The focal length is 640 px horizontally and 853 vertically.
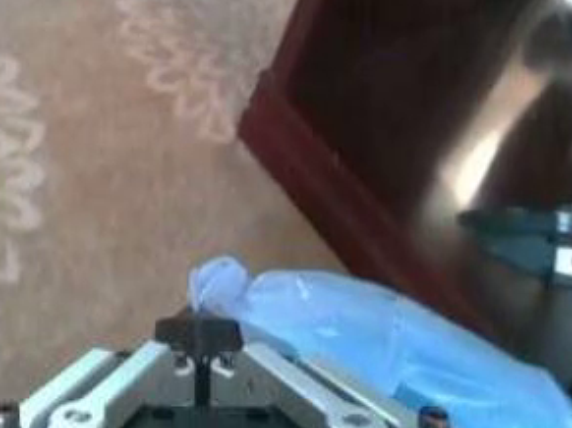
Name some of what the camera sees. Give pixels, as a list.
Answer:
- bag (217,287)

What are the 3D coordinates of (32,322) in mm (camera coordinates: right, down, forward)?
(-210, 69, 513)

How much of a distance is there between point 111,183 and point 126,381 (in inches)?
20.92

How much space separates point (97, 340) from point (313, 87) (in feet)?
1.130

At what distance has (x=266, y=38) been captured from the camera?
99.8 centimetres

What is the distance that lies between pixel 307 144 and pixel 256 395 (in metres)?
0.607

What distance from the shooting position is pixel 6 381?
47.5 cm

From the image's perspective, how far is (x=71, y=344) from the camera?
521mm

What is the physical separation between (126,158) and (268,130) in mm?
182

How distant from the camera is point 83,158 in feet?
2.141

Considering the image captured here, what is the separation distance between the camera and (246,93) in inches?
34.48

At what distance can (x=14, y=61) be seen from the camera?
2.246ft

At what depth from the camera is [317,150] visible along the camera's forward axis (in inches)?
29.66

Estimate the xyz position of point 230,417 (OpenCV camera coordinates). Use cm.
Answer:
(-1.3, 3.3, 14.5)

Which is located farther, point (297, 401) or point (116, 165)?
point (116, 165)

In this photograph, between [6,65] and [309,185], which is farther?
[309,185]

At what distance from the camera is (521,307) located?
27.00 inches

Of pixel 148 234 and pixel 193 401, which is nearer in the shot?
pixel 193 401
